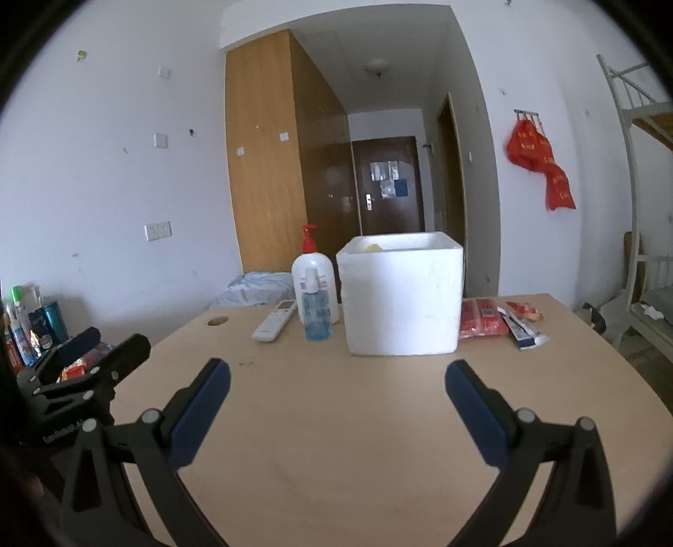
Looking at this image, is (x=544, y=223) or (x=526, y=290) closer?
(x=544, y=223)

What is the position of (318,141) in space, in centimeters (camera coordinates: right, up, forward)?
(-16.3, 125.1, 198.3)

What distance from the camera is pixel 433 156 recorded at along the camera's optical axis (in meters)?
3.148

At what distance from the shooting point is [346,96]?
283.7cm

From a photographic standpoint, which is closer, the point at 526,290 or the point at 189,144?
the point at 189,144

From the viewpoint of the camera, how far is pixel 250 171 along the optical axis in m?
1.677

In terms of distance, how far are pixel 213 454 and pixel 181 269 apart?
1359 millimetres

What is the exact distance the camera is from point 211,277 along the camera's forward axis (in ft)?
5.167

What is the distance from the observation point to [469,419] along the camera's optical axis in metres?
0.077

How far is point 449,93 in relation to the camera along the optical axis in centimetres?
171.9

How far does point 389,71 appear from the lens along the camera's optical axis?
212.8 centimetres

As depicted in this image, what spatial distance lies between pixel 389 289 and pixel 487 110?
5.254ft

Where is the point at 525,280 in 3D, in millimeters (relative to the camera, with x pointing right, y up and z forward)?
(1256, 38, 1391)

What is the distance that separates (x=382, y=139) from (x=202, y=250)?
11.012 feet

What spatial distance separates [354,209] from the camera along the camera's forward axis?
3.651 m

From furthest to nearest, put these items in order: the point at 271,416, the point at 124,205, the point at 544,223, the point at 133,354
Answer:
the point at 544,223, the point at 124,205, the point at 271,416, the point at 133,354

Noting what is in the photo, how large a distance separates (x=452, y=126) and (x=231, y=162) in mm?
2296

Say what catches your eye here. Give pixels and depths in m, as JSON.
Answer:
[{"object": "tube", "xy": [521, 331], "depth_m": 0.352}]
